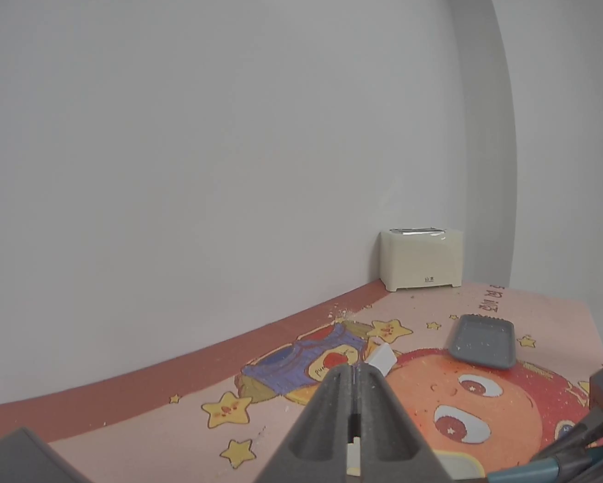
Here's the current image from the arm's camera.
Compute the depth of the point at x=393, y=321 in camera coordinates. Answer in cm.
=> 45.3 cm
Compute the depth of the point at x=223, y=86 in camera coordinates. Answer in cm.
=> 38.6 cm
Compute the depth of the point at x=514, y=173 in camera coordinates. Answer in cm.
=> 94.5 cm
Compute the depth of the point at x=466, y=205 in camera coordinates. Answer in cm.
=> 120.9 cm
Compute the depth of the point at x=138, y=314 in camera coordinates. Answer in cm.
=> 34.4 cm
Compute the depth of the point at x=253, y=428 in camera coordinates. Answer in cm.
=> 23.7 cm
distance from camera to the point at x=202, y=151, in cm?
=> 38.5 cm
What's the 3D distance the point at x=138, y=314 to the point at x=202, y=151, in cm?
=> 27.9 cm
